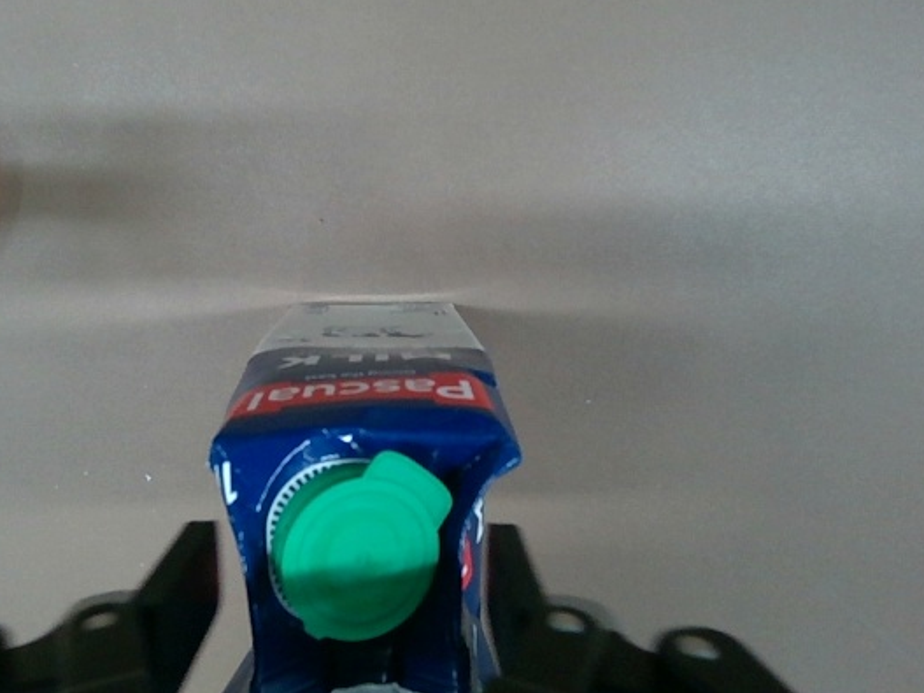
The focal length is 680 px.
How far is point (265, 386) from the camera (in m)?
0.153
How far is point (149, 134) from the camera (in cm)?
29.8
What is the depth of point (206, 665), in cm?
34.4
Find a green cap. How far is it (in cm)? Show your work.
Pixel: (355, 548)
Edge pixels: (333, 637), (378, 455)
Apparent size = sqrt((378 - 333)^2 + (637 - 455)^2) = 187 px
True size ≈ 3.4 cm
Depth = focal length * true size / apparent size = 680 * 3.4 / 187 = 12.4 cm
